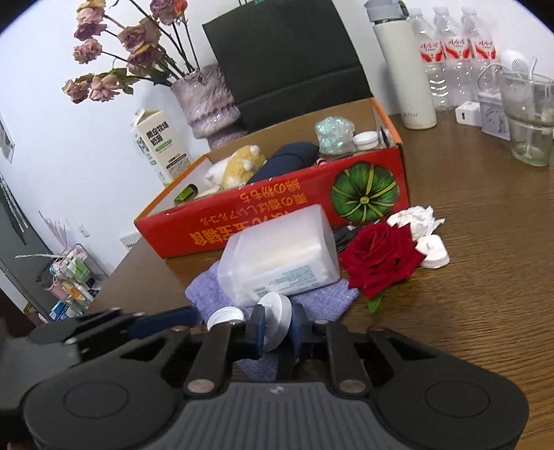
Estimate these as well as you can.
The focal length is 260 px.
Operator: Tell me: point <133, 282> or point <303, 175>, which is nearer the camera?
Robot: Point <303, 175>.
Operator: How far is point <462, 198> from me, looking through this camera, in mm? Roughly is fine. Write numbers in words.
Robot: Two hundred millimetres.
Operator: Find the depth of point <79, 148>. (Unit: mm) Roughly is fine. Write numbers in words.
Robot: Seven hundred ninety-seven millimetres.
Operator: Could you check if point <138, 250> is closer to the camera than 800 millimetres?
Robot: Yep.
